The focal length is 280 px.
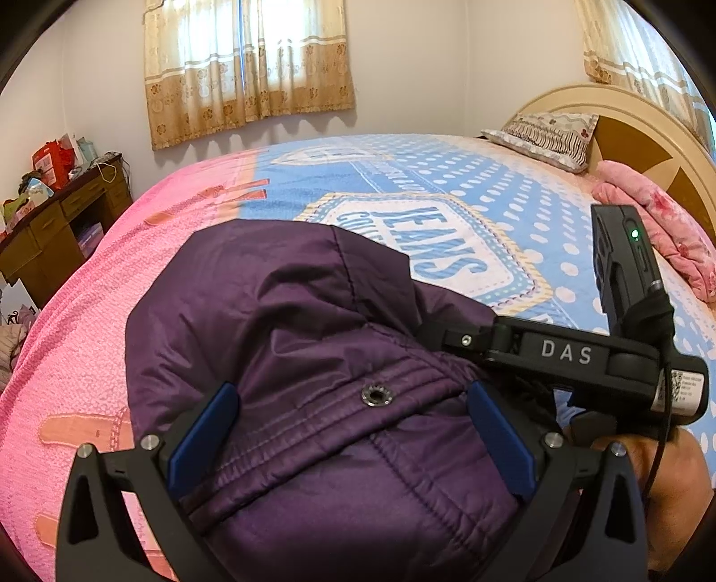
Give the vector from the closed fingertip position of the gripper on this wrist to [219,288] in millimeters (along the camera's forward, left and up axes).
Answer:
(12, 73, 46)

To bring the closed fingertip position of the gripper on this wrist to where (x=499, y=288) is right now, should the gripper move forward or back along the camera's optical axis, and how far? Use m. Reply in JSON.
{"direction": "forward", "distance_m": 0.139}

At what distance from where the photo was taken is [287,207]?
447 millimetres

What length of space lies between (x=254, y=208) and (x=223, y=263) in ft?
1.15

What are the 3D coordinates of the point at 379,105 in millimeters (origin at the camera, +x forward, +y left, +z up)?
(1534, -204, 1400)

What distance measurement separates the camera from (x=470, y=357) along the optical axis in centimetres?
12.8

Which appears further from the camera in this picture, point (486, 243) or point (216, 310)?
point (486, 243)

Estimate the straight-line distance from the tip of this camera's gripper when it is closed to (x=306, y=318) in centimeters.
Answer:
3.8

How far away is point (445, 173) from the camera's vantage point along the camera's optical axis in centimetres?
58.2

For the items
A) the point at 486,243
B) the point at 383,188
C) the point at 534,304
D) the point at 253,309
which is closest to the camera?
the point at 253,309

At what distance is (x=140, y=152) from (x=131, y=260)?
177.3 centimetres

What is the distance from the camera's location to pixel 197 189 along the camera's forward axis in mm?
622

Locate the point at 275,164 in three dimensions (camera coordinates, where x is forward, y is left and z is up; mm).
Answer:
(720, 222, 424)

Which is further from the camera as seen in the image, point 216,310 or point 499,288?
point 499,288

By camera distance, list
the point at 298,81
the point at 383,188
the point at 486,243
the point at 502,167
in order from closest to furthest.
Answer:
the point at 486,243 → the point at 383,188 → the point at 502,167 → the point at 298,81

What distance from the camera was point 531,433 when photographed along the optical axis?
0.07m

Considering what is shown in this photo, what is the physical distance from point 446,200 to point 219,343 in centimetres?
45.5

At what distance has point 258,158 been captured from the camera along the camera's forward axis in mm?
822

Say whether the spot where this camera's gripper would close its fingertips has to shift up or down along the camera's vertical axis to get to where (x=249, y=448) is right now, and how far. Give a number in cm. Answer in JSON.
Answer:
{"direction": "down", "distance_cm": 2.6}

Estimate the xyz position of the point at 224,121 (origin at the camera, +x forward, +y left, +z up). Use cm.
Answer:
(133.1, 80.0, 118.8)

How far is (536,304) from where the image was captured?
0.822 feet

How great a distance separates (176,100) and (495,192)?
1885 mm

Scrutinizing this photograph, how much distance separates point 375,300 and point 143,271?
0.36 m

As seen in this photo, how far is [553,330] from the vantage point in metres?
0.09

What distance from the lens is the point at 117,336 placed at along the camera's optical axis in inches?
8.92

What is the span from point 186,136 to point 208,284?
1.88 metres
